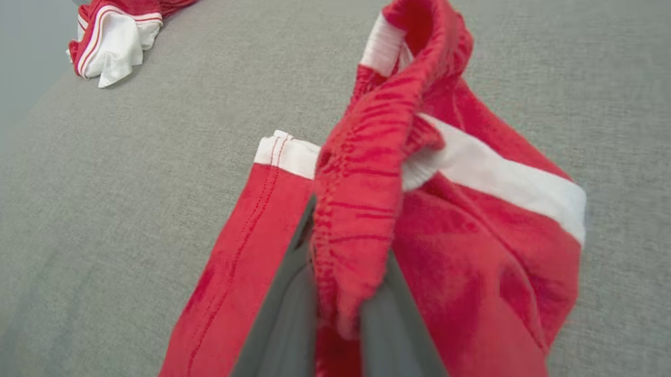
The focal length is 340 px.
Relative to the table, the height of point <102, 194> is 0.0 cm.
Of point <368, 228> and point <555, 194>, point <555, 194> is lower.
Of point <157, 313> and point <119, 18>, point <157, 313> is lower.
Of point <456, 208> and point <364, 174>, point <456, 208> is lower.
